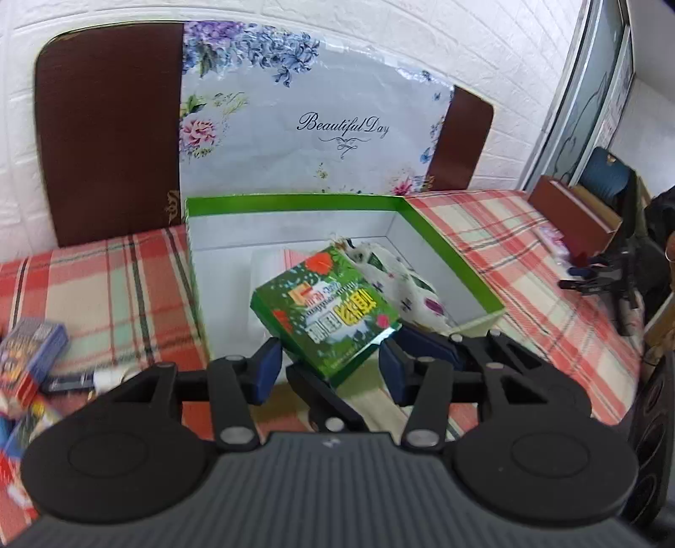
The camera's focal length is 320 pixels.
Which is at a greater distance from the camera, the brown box at (x=574, y=219) or the pale packet at (x=274, y=261)? Answer: the brown box
What distance separates the plaid tablecloth at (x=549, y=274) from the surface at (x=452, y=141)? Answer: 323 millimeters
Tell me how far into the scene the floral cloth pouch at (x=405, y=287) sits, measured from the camera. Answer: 270 millimeters
Give me the depth of the surface at (x=490, y=107). Answer: 569 millimeters
